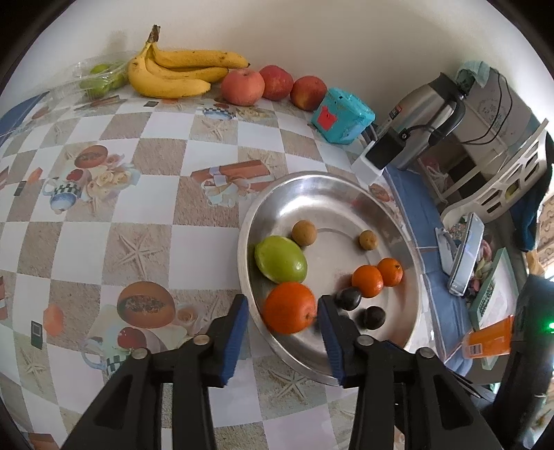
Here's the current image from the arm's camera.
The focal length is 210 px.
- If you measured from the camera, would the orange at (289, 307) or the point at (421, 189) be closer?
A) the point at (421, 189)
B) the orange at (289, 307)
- B
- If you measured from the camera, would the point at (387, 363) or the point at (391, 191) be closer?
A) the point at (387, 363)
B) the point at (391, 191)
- A
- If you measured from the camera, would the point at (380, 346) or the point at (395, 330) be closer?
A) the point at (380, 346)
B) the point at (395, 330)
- A
